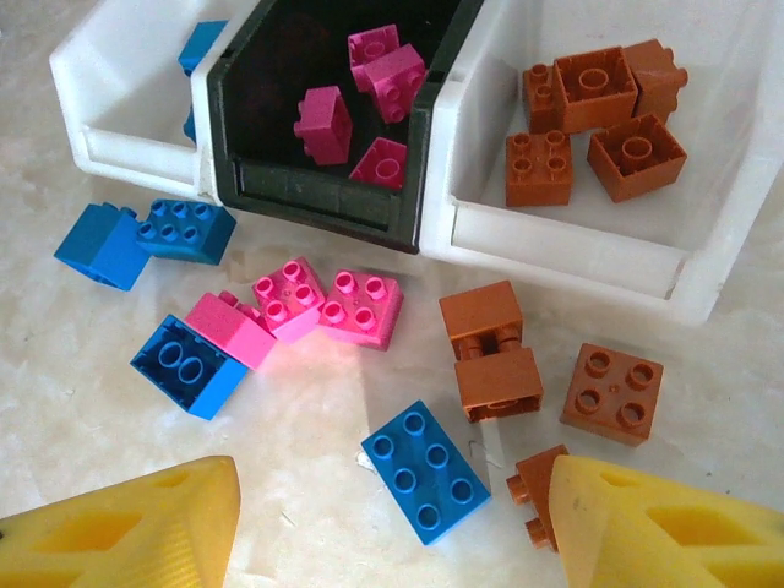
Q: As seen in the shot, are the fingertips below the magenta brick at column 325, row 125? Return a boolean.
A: True.
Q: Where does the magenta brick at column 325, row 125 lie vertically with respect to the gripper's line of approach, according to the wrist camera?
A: Up 43 millimeters.
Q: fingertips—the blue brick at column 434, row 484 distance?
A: 103 millimeters.
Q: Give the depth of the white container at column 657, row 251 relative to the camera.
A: 183 millimeters.
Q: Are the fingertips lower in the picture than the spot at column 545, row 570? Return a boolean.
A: False.
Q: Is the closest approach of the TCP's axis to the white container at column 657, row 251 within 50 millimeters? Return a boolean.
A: False
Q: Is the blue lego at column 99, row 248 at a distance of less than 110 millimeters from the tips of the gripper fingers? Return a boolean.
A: False
